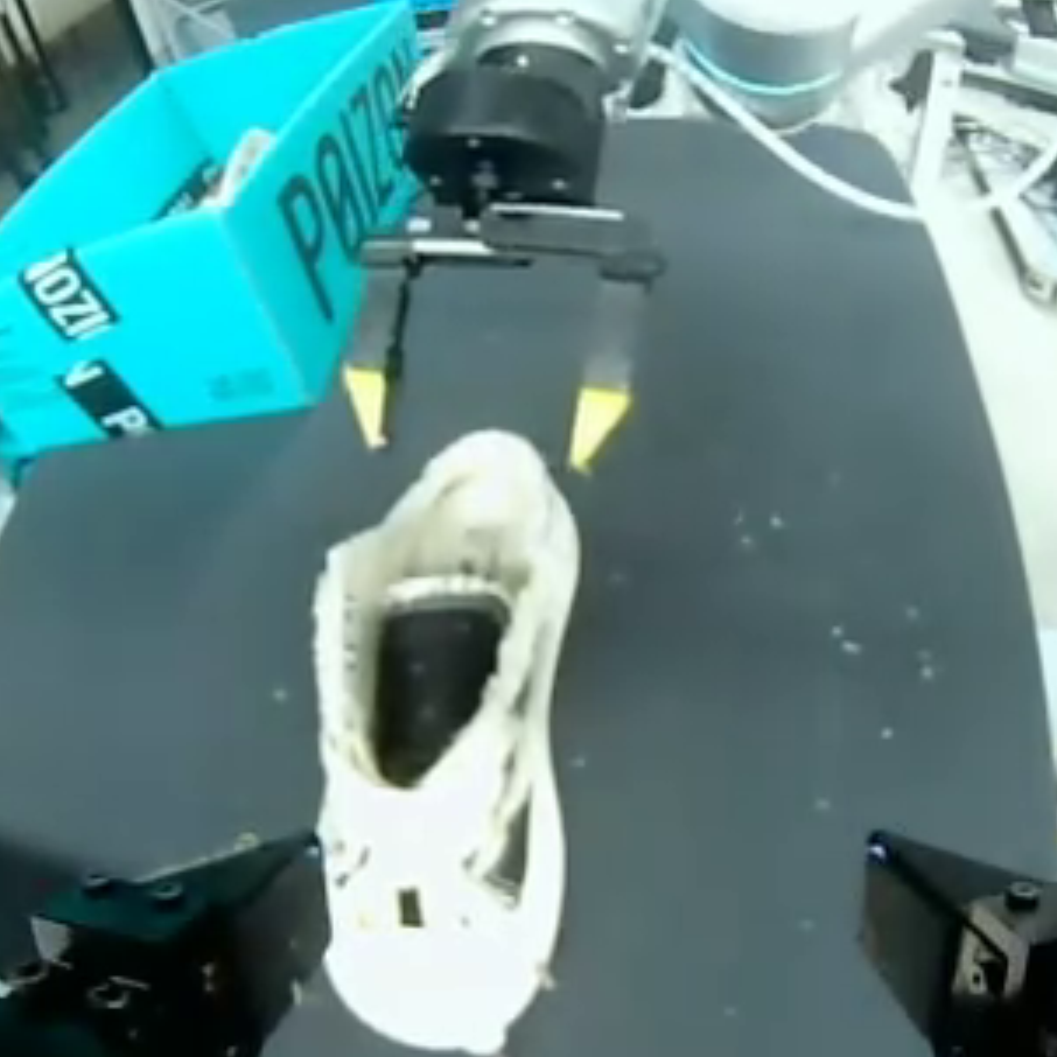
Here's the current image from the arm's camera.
[request] Looking at the shoe seen at <442, 607>, how wide is it? Use cm.
[reply] 7.9 centimetres
